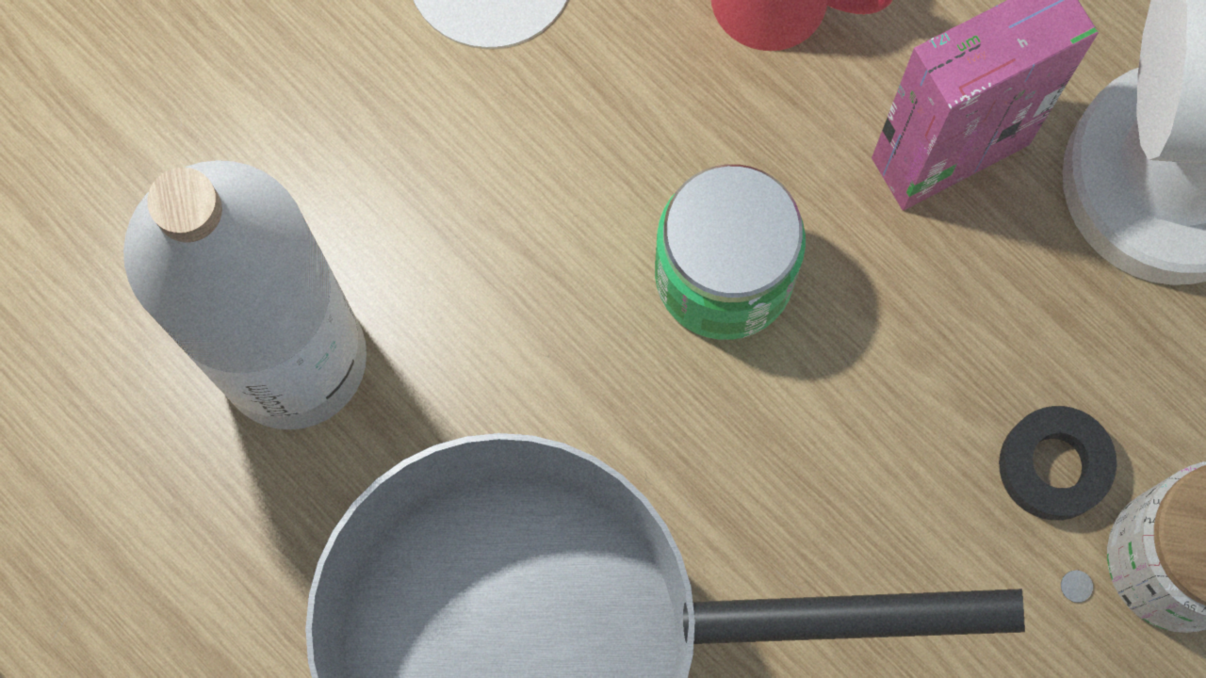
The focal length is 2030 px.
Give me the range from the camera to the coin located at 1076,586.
115.8cm

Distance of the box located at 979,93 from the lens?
103.7cm

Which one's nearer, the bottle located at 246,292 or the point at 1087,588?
the bottle located at 246,292

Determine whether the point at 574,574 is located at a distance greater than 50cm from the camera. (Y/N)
Y

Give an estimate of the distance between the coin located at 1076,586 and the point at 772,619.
22.1cm

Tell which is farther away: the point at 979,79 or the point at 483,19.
the point at 483,19

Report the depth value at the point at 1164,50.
103.1cm

